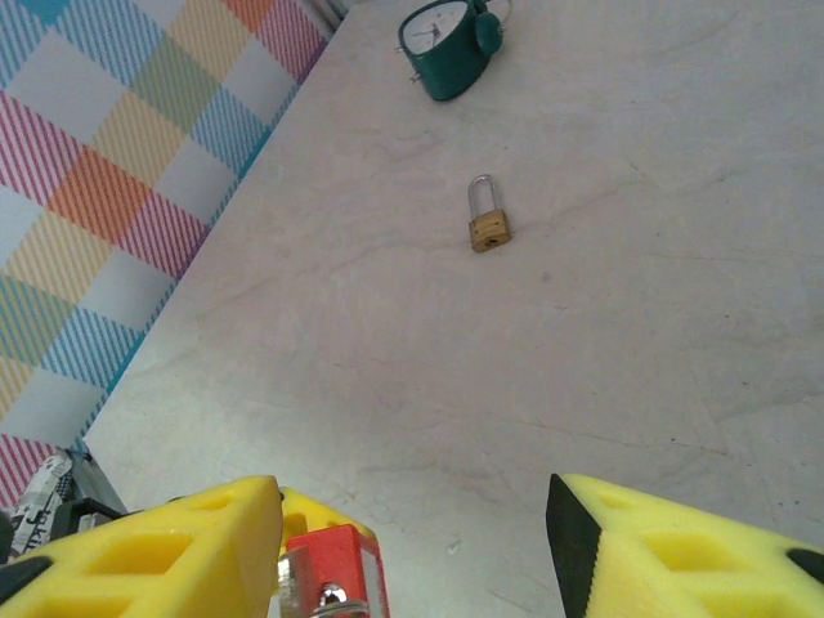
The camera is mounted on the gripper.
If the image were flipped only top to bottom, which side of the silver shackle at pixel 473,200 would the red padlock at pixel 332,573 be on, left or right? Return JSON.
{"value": "left"}
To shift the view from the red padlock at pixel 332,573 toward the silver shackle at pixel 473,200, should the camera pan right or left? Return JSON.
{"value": "right"}
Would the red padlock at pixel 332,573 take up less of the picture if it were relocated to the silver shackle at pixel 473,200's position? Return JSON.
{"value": "yes"}
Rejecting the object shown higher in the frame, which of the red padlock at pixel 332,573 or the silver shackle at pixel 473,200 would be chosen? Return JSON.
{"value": "the red padlock"}
